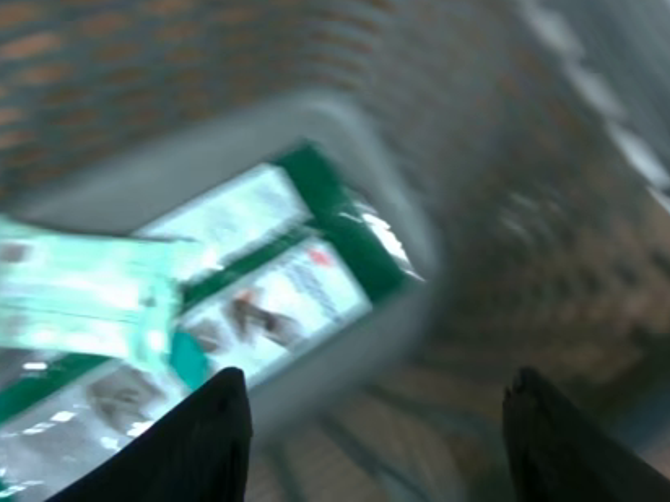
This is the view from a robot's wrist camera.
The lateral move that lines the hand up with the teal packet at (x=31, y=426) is 208 mm left.
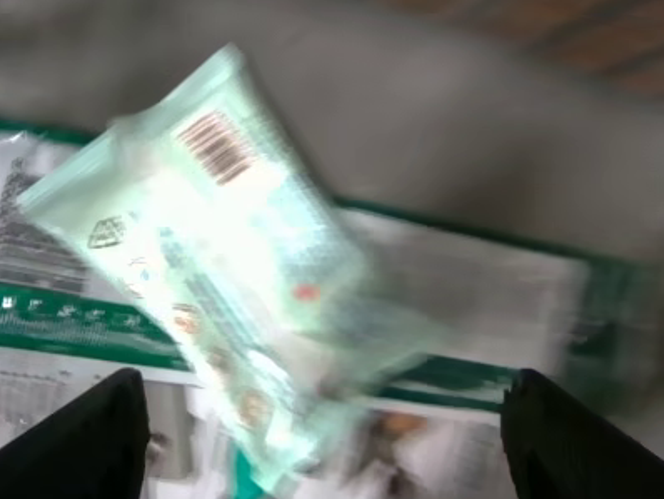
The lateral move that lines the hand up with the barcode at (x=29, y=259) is 94 mm left.
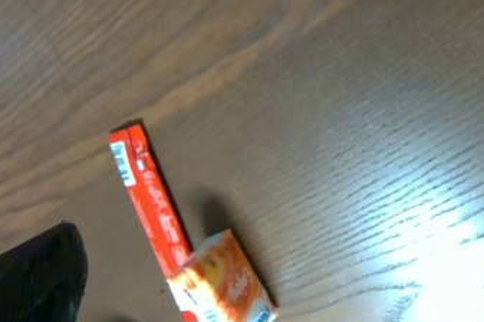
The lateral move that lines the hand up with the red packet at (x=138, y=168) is 127 mm left.
